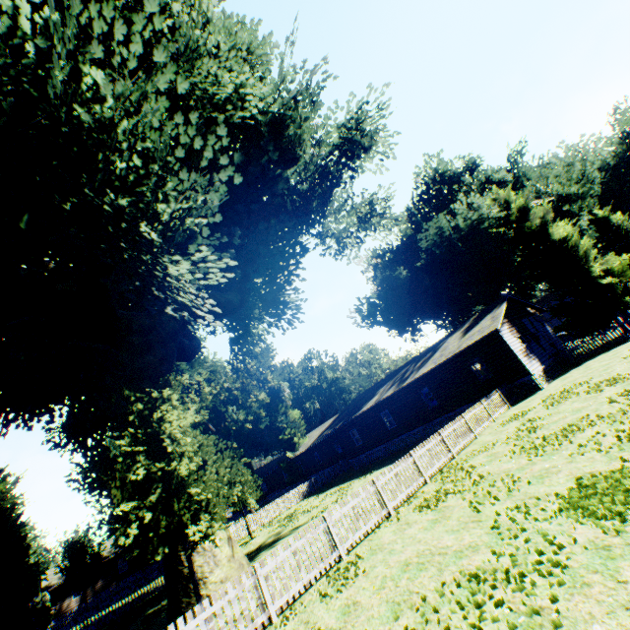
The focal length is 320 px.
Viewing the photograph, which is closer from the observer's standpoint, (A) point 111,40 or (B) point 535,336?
(A) point 111,40

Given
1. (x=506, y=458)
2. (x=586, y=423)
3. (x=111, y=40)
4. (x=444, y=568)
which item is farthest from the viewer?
(x=111, y=40)

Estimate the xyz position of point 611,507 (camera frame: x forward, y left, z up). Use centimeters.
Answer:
(514, -485, -314)

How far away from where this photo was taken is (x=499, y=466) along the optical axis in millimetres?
10109

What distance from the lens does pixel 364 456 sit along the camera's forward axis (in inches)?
1244

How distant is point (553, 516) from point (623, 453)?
2453mm

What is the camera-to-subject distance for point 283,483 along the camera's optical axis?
1993 inches

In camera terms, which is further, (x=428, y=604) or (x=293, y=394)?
(x=293, y=394)

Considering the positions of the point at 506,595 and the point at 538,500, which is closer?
the point at 506,595

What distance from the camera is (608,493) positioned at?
18.1 feet

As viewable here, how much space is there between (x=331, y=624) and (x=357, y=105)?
27.5 meters

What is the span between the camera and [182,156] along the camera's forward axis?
11.1 meters

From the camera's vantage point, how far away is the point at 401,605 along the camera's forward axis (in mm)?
5648

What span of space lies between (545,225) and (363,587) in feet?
96.6

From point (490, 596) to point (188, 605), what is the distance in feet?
37.0

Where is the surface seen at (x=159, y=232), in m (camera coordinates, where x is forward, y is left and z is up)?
(11.55, 5.68, 3.01)

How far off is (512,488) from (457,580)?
3.37 m

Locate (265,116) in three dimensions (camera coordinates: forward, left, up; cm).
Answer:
(2156, 340, 1358)

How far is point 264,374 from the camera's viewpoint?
5156 centimetres

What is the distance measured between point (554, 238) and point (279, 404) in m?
40.3

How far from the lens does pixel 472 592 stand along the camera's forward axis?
491 cm

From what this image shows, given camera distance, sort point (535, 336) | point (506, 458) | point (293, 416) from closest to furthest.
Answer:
point (506, 458) → point (535, 336) → point (293, 416)

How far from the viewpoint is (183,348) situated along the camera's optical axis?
67.5ft
